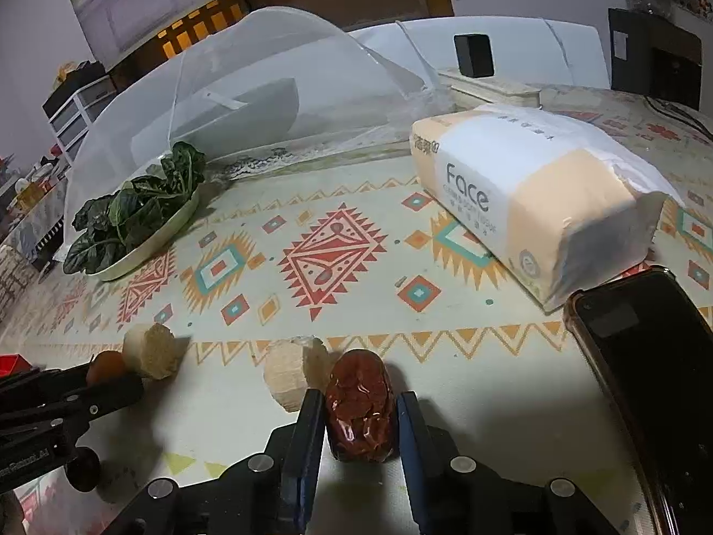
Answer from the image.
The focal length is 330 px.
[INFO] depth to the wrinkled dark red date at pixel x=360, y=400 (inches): 4.5
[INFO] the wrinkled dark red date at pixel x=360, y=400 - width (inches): 0.9
